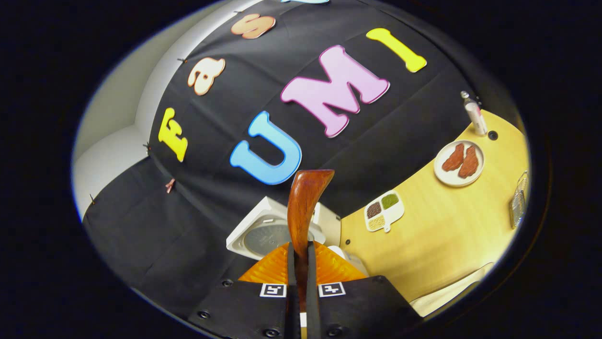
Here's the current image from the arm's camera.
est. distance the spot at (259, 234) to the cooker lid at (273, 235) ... 3.5 cm
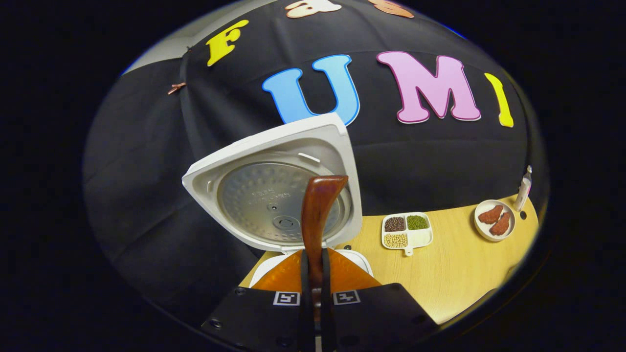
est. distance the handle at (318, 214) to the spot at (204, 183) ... 15.2 cm
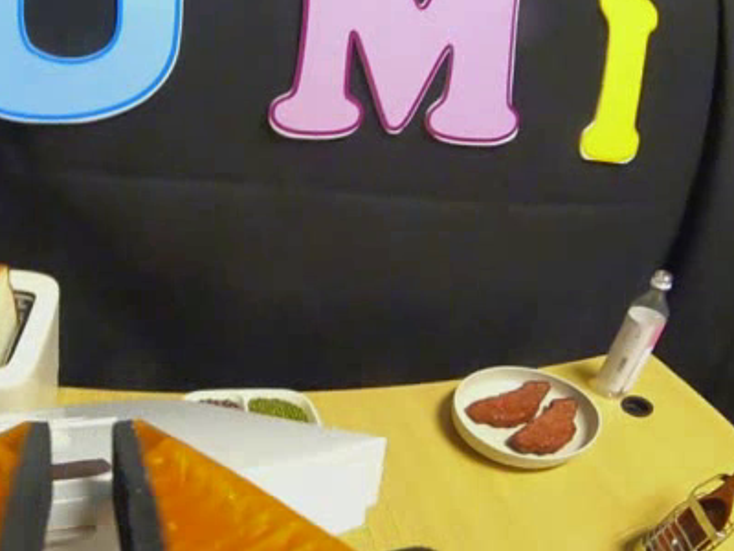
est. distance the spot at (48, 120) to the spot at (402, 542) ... 60.9 cm
